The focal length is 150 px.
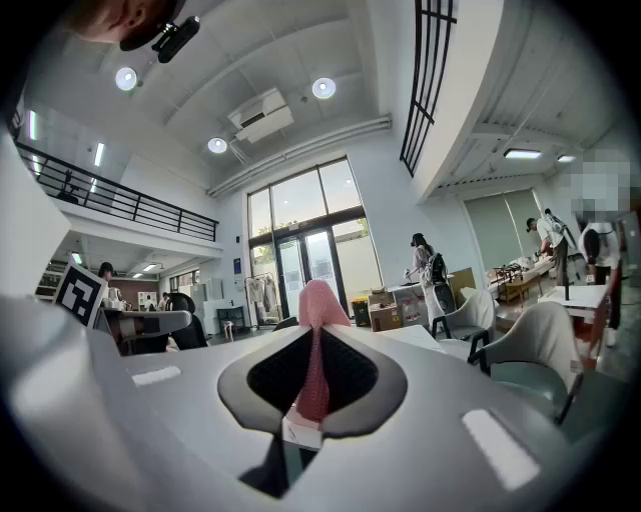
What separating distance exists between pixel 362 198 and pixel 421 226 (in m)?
1.399

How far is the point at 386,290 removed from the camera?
2542 millimetres

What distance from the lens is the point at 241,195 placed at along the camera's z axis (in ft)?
14.186

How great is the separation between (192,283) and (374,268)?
6270 millimetres

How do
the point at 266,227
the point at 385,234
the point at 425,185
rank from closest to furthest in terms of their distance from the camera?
the point at 425,185 → the point at 385,234 → the point at 266,227

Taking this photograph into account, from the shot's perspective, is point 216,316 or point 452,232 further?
point 216,316

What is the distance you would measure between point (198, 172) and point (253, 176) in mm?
1997

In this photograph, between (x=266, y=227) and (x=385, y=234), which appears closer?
(x=385, y=234)

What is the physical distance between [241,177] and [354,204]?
11.068 ft

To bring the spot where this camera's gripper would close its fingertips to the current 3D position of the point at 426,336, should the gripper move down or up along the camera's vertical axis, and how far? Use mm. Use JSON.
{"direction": "down", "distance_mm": 308}

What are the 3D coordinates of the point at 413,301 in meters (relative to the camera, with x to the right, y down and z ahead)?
(1.538, 0.798, 2.200)

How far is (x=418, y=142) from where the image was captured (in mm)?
2149

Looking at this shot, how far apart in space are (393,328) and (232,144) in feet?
17.995

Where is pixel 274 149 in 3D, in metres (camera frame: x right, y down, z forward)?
(-1.296, -3.051, 3.907)

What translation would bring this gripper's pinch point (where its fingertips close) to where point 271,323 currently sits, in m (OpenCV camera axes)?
(-1.208, 1.782, 3.543)

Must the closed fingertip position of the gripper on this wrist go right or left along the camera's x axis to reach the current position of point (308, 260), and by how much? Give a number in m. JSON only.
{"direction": "left", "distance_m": 0.237}

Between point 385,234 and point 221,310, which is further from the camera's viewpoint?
point 221,310

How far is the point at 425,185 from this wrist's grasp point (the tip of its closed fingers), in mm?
3094

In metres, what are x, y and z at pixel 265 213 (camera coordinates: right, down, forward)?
(-1.556, -1.155, 4.275)

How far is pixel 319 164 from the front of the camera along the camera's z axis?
12.908 feet

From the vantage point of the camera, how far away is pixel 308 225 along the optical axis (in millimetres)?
3754

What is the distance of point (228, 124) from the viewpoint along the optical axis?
2989mm

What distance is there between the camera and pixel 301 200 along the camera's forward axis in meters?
3.976

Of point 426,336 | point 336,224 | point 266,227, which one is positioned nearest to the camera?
point 426,336

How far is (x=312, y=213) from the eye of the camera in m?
3.810

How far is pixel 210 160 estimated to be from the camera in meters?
3.924

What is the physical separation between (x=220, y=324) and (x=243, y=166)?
481.8 centimetres
